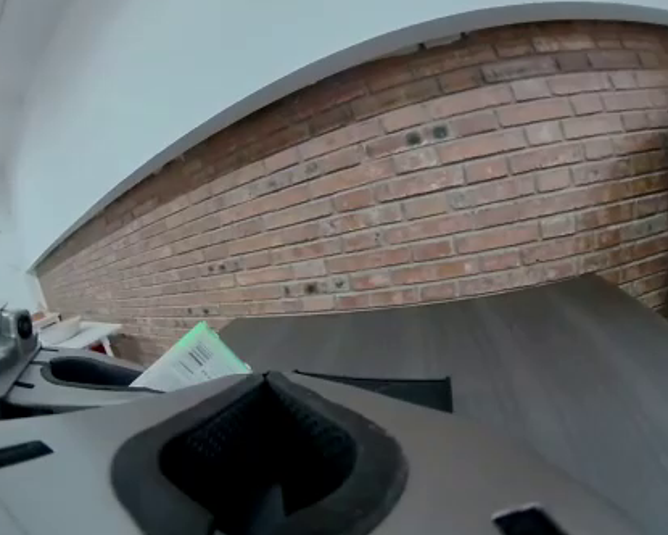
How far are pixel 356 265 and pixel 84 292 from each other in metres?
2.107

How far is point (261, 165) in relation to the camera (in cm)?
70.4

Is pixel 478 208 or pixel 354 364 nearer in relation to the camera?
pixel 354 364

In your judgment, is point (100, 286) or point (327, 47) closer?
point (327, 47)

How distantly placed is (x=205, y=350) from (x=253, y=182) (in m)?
0.693

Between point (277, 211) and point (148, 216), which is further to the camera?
point (148, 216)

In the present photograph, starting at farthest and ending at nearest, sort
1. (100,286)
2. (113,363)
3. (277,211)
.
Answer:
(100,286) → (277,211) → (113,363)

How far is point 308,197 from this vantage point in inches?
27.73

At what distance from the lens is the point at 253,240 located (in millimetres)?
788

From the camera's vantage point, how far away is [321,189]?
0.689 metres

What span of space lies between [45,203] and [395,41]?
7.555 ft

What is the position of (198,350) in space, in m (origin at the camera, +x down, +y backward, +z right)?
(0.057, -0.141, -0.087)

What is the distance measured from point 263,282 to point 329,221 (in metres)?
0.321

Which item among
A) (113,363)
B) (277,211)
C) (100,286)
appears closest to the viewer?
(113,363)

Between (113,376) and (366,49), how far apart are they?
730 millimetres

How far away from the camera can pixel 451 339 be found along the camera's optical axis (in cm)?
52.8

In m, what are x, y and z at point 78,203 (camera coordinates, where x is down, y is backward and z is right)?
(-0.342, -0.828, -1.360)

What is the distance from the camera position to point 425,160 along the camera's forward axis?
60.8cm

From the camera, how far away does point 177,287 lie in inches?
37.40

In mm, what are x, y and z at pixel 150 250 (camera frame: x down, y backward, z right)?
(-74, -934, -858)

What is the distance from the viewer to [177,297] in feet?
3.171

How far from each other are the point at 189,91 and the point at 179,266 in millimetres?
705

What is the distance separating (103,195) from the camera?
0.752 meters
